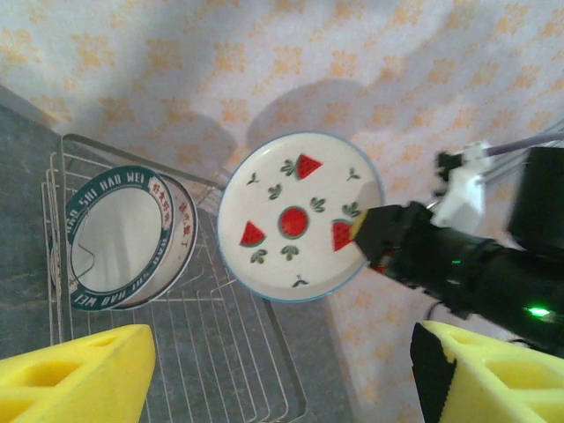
Along the approach direction, how far is the dark-rimmed plate at 123,238 past the fingertips, in inches? A rough figure will do. About 11 inches.
Give the horizontal offset in the image from the fingertips to the dark-rimmed plate at 123,238. Answer in inches. A rough figure will do. Left by 8 inches.
